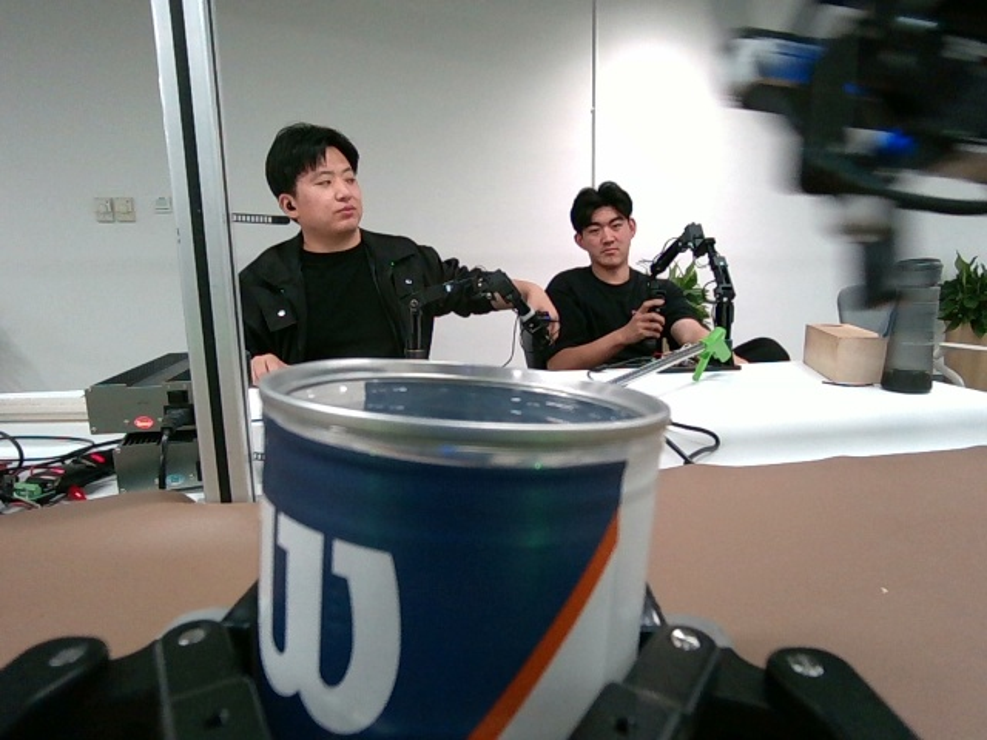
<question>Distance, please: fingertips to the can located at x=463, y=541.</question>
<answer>The gap from the gripper tips to the can located at x=463, y=541 is around 9 cm.</answer>
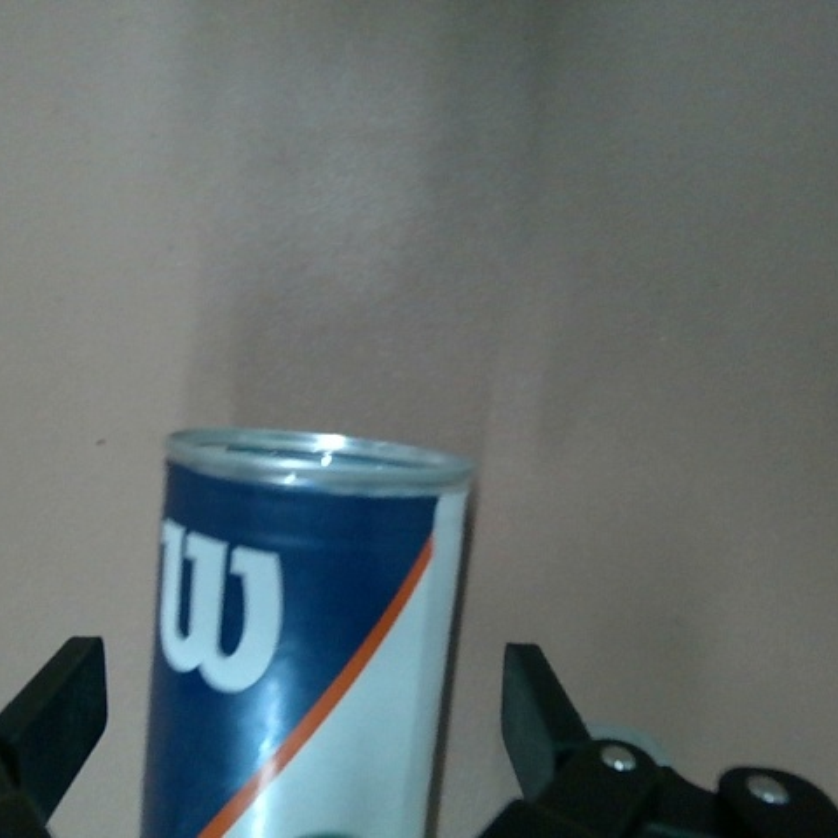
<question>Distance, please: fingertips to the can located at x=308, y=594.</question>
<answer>The gap from the gripper tips to the can located at x=308, y=594 is around 4 cm.</answer>
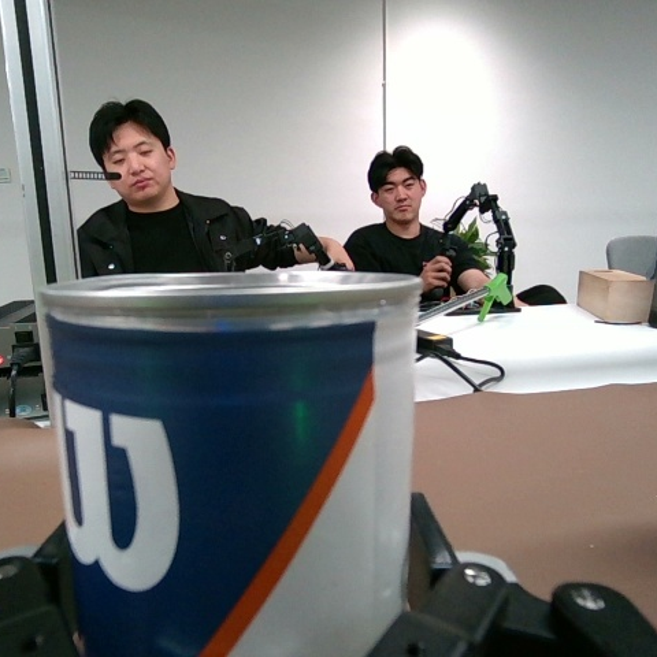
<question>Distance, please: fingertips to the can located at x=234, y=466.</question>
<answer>The gap from the gripper tips to the can located at x=234, y=466 is around 9 cm.</answer>
